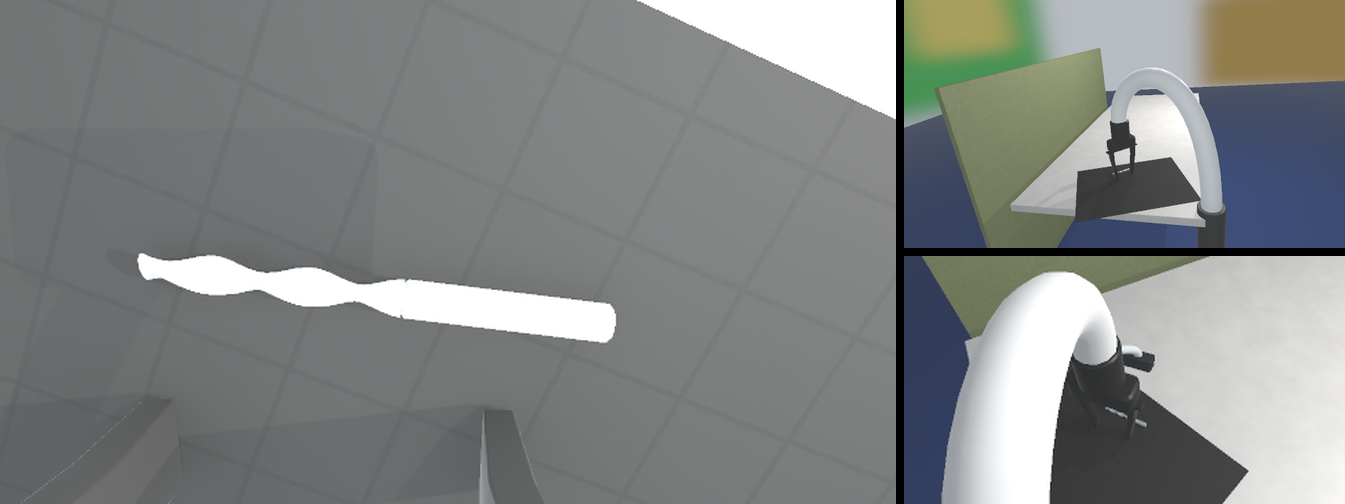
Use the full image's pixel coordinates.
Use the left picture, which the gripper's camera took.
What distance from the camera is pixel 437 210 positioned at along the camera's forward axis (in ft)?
0.39

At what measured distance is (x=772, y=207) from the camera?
0.12 metres

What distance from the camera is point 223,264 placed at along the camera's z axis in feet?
0.39

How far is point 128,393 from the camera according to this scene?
131 millimetres

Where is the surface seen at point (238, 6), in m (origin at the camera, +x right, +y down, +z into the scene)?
(-0.037, -0.044, 0.110)

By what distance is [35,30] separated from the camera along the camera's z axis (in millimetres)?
111

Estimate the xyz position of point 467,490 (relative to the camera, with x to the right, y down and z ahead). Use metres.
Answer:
(0.004, 0.053, 0.136)

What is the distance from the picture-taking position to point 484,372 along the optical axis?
0.421ft

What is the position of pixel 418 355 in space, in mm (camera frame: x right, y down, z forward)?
(-6, 21, 128)

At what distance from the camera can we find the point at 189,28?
0.11 m

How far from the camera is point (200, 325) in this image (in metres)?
0.13

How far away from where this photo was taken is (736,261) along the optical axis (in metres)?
0.12
